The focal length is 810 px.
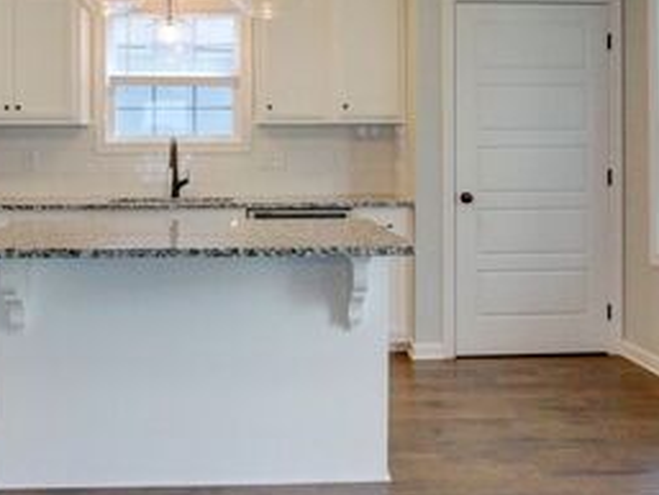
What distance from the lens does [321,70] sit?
4765 mm

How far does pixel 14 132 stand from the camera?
193 inches

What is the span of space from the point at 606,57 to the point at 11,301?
3.50 meters

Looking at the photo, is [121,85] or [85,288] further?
[121,85]

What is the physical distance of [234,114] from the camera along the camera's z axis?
508 cm

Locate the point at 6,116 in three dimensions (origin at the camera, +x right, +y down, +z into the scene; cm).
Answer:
(-192, -78, 460)

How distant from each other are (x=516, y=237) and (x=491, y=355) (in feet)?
2.24

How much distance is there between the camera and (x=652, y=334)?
4527mm

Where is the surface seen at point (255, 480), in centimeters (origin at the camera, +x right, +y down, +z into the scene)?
(-27, 81, 298)

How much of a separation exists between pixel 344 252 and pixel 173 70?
113 inches

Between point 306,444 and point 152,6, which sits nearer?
point 306,444

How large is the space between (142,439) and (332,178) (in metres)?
2.59

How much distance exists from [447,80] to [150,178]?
6.35 feet

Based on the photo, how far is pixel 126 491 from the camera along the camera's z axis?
2.89 m

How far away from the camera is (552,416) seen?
3.76m

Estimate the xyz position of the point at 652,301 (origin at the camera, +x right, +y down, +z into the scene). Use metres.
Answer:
(1.69, 0.26, 4.51)

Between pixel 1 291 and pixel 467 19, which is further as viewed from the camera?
pixel 467 19

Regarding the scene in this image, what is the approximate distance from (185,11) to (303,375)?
2896 mm

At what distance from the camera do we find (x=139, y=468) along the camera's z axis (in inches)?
115

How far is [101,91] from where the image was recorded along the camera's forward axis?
16.2ft

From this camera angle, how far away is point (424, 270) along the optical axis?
4630mm
